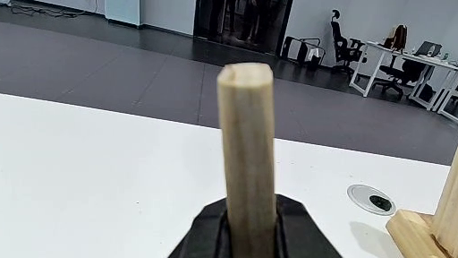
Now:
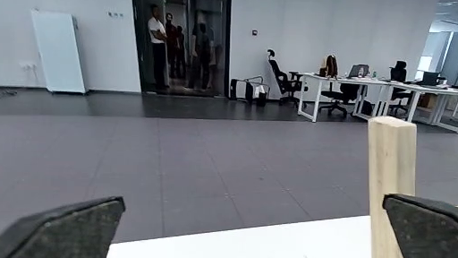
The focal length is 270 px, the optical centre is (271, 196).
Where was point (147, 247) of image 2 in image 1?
[184, 129]
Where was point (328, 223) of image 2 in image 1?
[378, 158]
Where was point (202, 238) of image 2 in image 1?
hidden
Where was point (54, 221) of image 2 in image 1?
on the gripper
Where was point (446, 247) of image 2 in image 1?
on the gripper
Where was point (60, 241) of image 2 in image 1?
on the gripper
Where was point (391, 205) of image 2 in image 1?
on the gripper
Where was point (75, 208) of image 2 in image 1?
on the gripper
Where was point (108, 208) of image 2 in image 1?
on the gripper
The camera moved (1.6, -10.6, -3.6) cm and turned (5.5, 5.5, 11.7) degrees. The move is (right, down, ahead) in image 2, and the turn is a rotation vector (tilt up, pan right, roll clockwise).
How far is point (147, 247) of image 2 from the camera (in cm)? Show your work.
In image 1: (184, 129)
Lens distortion: small
Corrected for the turn = (184, 129) rotated by (-5.5, -5.5, -11.7) degrees = (147, 176)
Disparity in y = 176 - 247 = -71 px
Pixels from centre = 176 - 196 = -20 px
Depth = (focal length * move down - pixels from centre * move ahead) / disparity = (270 * (-10.6) - (-20) * (-3.6)) / (-71) = (-2862 - 72) / (-71) = -2934 / (-71) = 41.3 cm
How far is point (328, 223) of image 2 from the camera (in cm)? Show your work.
In image 1: (378, 158)
Lens distortion: small
Corrected for the turn = (378, 158) rotated by (-5.5, -5.5, -11.7) degrees = (341, 167)
Disparity in y = 167 - 223 = -56 px
Pixels from centre = 167 - 196 = -29 px
Depth = (focal length * move down - pixels from centre * move ahead) / disparity = (270 * (-10.6) - (-29) * (-3.6)) / (-56) = (-2862 - 104.4) / (-56) = -2966.4 / (-56) = 53.0 cm
